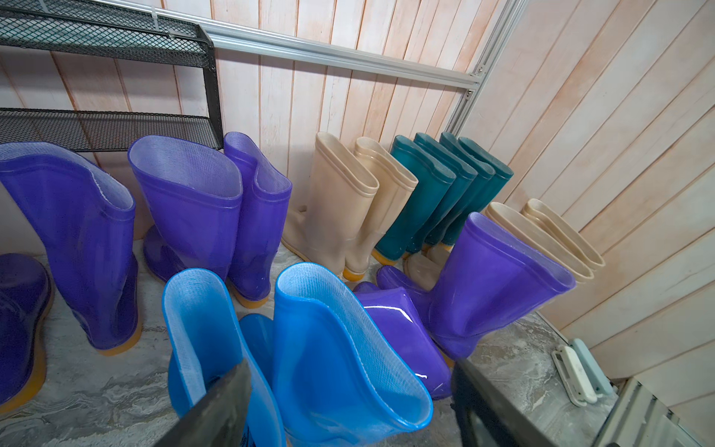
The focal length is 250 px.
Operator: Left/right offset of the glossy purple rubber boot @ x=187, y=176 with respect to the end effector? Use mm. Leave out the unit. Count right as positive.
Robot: -195
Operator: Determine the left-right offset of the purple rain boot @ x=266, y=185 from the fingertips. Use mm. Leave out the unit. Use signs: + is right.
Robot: -105
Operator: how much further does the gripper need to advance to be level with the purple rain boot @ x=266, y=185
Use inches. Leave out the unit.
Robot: 9.4
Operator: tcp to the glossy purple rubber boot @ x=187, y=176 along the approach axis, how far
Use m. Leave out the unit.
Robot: 0.230
